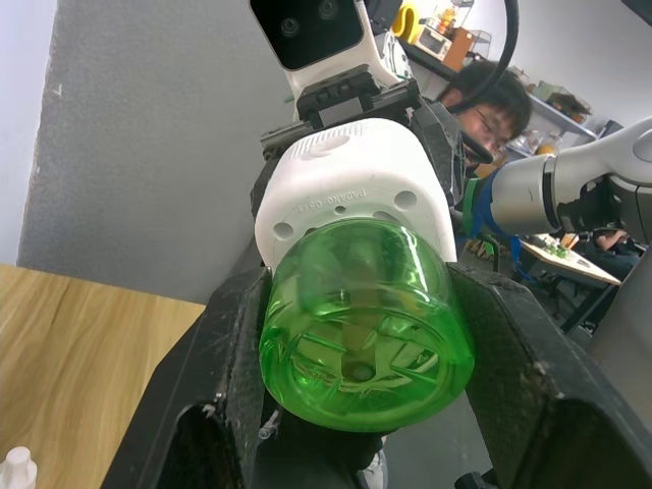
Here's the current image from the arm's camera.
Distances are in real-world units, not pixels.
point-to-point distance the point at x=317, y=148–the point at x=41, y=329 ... 393 millimeters
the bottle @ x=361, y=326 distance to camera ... 78 millimeters
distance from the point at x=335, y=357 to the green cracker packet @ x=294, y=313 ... no green cracker packet in this image
